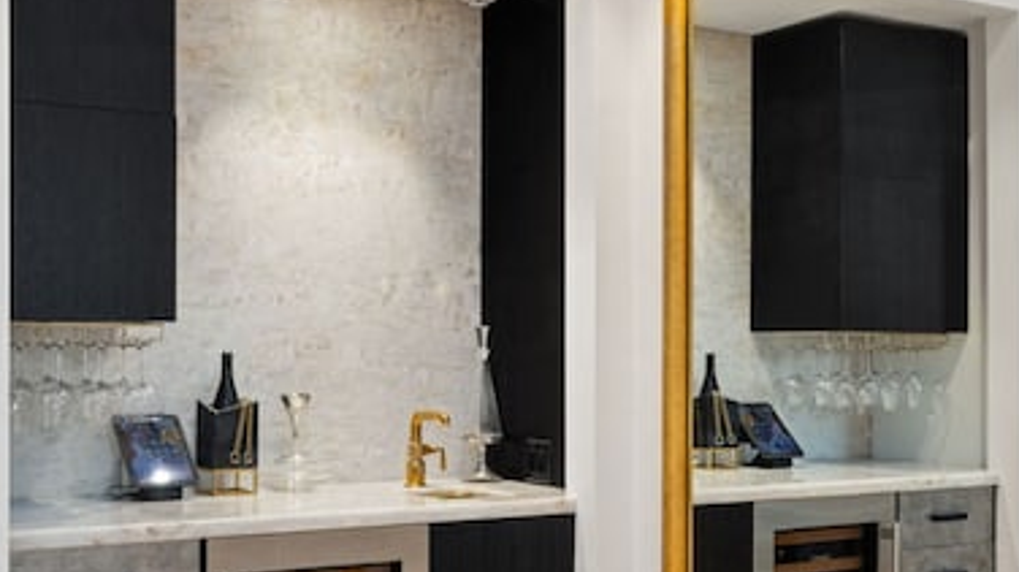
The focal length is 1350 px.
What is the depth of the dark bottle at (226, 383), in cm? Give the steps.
Endpoints: (231, 351), (222, 409)
Physical span ≈ 15.8 cm
Span in the image = sqrt((231 - 222)^2 + (409 - 351)^2) = 59 px
Depth = focal length * physical span / span in the image = 1350 * 15.8 / 59 = 361.5 cm
